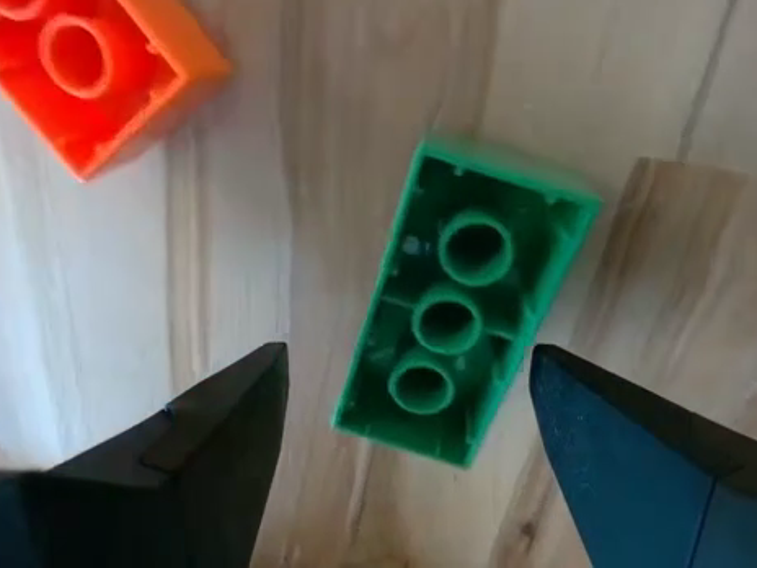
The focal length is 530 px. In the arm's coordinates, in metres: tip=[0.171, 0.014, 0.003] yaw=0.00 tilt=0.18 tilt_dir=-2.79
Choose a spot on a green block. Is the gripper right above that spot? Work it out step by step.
Green block: pixel (462, 327)
Spot straight below the gripper: (419, 371)
Error right in the picture ≈ 0.008 m
Error up in the picture ≈ 0.010 m
Picture right, in the arm's axes = (cos(yaw), sin(yaw)) = (cos(0.00), sin(0.00)) = (1.000, 0.000)
Picture up, in the arm's axes = (-sin(yaw), cos(yaw)) = (0.000, 1.000)
Move = error right * picture right + error up * picture up = 0.008 * (1.000, 0.000) + 0.010 * (0.000, 1.000) = (0.008, 0.010) m
New position = tip + move = (0.171, 0.014) + (0.008, 0.010) = (0.179, 0.024) m
Distance to move = sqrt(0.008^2 + 0.010^2) = 0.013 m
Lined up (within 0.02 m)? 0.013 < 0.02, so yes
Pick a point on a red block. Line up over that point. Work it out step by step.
Red block: pixel (66, 54)
Spot straight below the gripper: (419, 371)
Error right in the picture ≈ -0.065 m
Error up in the picture ≈ 0.061 m
Picture right, in the arm's axes = (cos(yaw), sin(yaw)) = (cos(0.00), sin(0.00)) = (1.000, 0.000)
Picture up, in the arm's axes = (-sin(yaw), cos(yaw)) = (0.000, 1.000)
Move = error right * picture right + error up * picture up = -0.065 * (1.000, 0.000) + 0.061 * (0.000, 1.000) = (-0.065, 0.061) m
New position = tip + move = (0.171, 0.014) + (-0.065, 0.061) = (0.106, 0.075) m
Distance to move = sqrt((-0.065)^2 + 0.061^2) = 0.089 m
Lined up before moving (within 0.02 m)? 0.089 >= 0.02, so no
